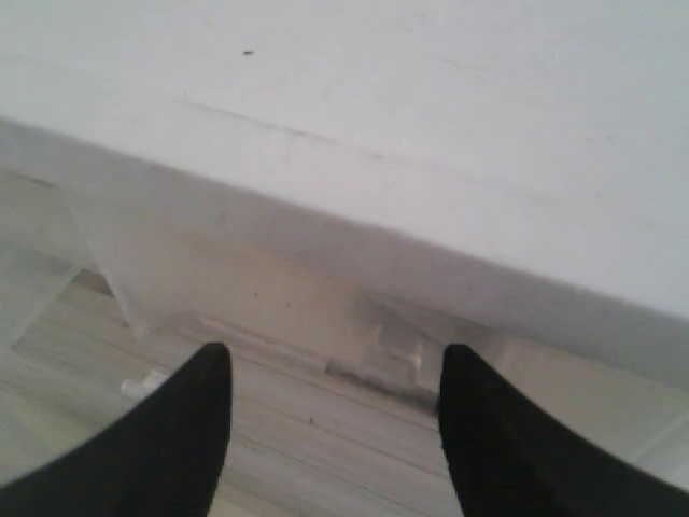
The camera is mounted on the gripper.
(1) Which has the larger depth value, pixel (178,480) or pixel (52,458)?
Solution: pixel (52,458)
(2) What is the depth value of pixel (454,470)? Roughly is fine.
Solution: 11 cm
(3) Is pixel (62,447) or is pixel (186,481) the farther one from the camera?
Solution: pixel (62,447)
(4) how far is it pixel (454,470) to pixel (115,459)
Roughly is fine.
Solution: 7 cm
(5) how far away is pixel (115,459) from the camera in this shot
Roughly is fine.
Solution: 7 cm
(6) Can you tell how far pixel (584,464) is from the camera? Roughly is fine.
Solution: 7 cm
